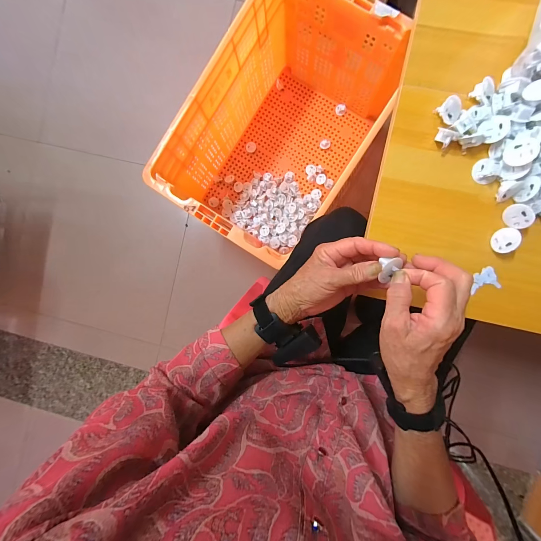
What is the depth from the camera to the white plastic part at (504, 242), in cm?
34.6
